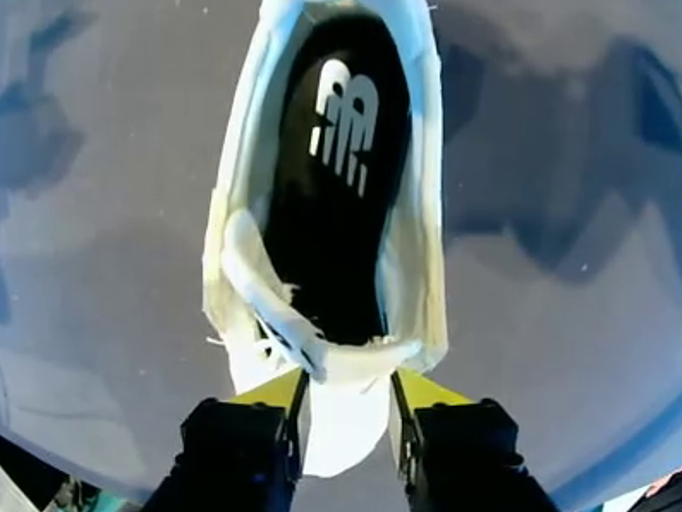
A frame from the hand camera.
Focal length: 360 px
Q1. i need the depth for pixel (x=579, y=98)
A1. ~6.9 in.

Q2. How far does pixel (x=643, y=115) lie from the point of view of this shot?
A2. ~6.9 in.

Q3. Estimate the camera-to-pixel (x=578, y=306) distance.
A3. ~9.0 in.

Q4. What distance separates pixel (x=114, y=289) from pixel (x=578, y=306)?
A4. ~13.7 in.

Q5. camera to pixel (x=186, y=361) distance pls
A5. ~10.0 in.

